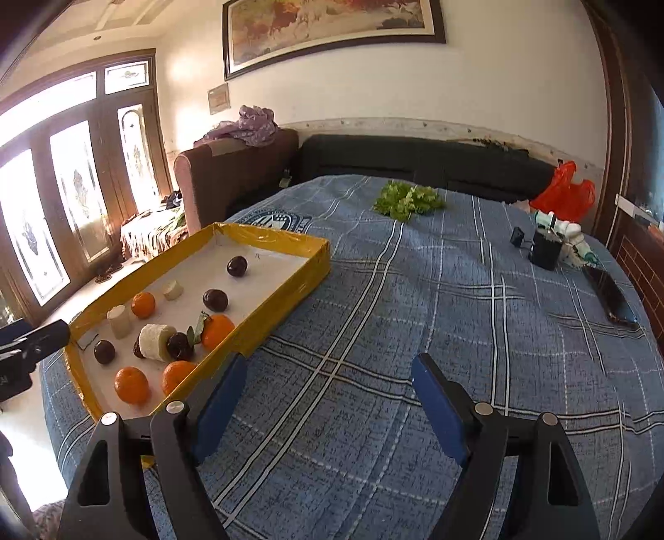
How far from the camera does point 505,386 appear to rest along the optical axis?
0.168m

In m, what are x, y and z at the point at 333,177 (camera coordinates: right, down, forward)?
(0.014, -0.302, 0.666)

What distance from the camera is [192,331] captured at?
225mm

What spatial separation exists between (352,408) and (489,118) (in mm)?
1744

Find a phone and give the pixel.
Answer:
(610,297)

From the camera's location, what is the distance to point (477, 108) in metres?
1.082

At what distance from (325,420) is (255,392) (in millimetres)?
62

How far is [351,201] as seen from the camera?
21.11 inches

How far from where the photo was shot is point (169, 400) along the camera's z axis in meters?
0.136

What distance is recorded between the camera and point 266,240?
36.0cm

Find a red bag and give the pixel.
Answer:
(565, 193)

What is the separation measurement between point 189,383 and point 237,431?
50mm

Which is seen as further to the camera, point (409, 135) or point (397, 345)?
point (409, 135)

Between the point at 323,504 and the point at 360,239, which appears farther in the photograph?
the point at 360,239

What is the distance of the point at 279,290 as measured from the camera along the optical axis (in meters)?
0.232

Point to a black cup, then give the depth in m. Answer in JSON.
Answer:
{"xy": [546, 249], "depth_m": 0.285}

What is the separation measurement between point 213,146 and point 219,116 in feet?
4.087

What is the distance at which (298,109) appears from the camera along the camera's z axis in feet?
5.281

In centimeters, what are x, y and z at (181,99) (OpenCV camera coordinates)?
(-165.2, -210.5, 192.3)

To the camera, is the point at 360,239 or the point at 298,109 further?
the point at 298,109
